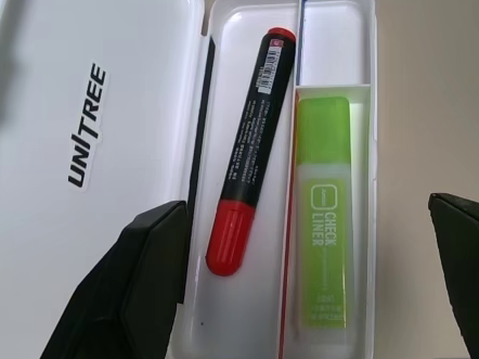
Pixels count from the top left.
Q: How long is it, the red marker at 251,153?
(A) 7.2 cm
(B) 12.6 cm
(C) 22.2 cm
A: B
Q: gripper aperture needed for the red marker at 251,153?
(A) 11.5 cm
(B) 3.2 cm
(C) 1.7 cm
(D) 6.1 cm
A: C
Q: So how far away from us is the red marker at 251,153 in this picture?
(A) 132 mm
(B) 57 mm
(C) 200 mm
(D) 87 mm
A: C
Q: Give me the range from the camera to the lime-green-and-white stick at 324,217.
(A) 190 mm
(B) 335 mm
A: A
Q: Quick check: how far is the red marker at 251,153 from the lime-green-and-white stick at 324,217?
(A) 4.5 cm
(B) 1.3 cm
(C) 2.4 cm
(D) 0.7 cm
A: A
